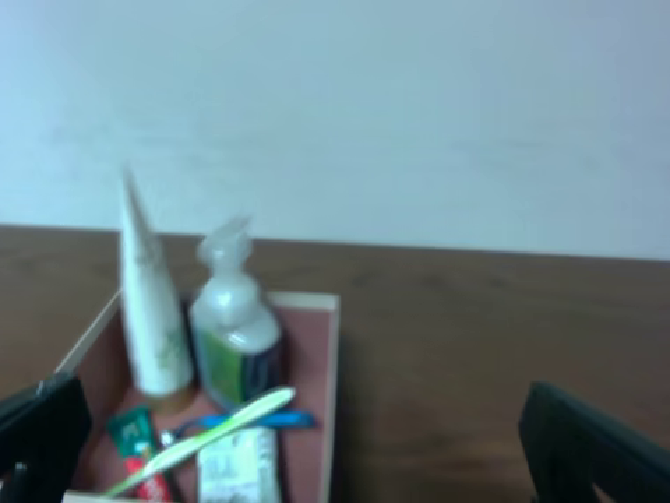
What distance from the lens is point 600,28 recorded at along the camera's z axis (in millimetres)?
491

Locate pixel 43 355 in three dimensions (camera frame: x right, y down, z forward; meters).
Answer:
(-0.291, 0.104, 0.428)

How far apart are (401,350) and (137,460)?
261 millimetres

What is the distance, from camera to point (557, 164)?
22.51 inches

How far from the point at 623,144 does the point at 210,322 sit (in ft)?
1.695

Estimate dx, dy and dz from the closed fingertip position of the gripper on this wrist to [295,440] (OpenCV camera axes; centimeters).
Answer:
(-2.4, 11.6, 26.5)

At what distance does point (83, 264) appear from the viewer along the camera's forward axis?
22.48 inches

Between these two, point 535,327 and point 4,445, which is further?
point 535,327

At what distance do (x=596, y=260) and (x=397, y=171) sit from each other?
295 mm

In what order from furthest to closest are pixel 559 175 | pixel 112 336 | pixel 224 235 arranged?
pixel 559 175
pixel 112 336
pixel 224 235

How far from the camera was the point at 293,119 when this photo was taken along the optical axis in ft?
1.822

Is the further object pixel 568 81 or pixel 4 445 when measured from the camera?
pixel 568 81

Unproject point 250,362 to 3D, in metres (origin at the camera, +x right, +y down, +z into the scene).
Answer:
(-0.060, 0.079, 0.319)

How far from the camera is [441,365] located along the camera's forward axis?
0.446 meters

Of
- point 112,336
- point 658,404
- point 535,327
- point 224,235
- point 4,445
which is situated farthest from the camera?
point 535,327

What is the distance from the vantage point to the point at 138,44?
0.519m

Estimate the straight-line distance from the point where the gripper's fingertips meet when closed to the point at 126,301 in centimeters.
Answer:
25.8

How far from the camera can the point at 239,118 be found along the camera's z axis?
0.558 metres

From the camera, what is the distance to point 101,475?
32.4 cm

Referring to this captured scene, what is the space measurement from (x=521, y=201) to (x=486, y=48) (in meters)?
0.198

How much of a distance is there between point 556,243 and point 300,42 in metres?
0.421

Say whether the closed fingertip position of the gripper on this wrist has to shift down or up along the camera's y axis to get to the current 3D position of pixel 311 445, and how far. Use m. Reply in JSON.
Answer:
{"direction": "down", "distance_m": 0.118}

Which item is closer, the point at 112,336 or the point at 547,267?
the point at 112,336

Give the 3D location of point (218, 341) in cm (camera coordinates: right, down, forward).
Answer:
(-8.5, 6.5, 32.2)

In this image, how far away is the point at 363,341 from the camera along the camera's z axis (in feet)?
1.545

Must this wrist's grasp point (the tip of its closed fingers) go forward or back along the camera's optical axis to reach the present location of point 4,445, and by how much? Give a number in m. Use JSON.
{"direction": "back", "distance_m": 0.029}

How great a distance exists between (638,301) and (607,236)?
0.105 meters
